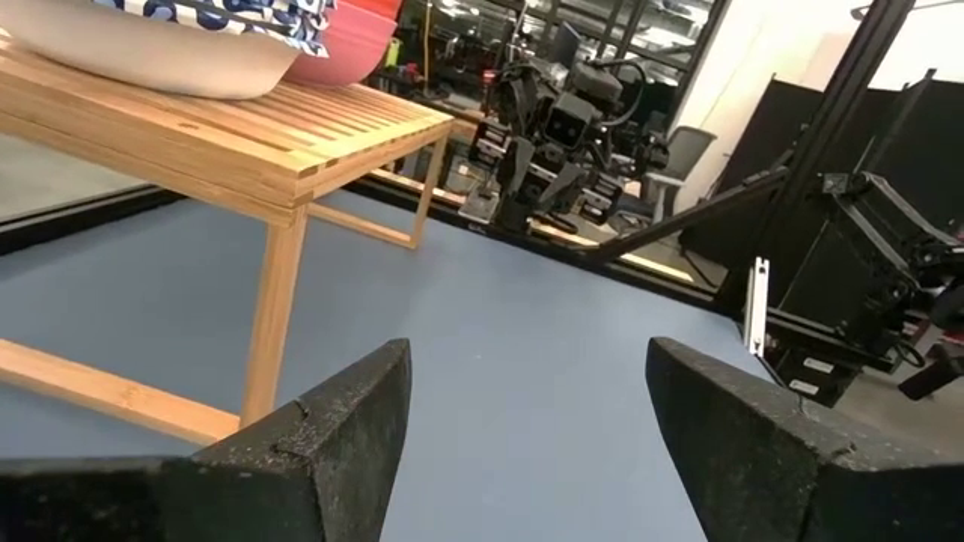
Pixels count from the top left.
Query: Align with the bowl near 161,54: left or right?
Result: Left
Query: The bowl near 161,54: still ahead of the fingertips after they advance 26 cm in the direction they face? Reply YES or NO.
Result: NO
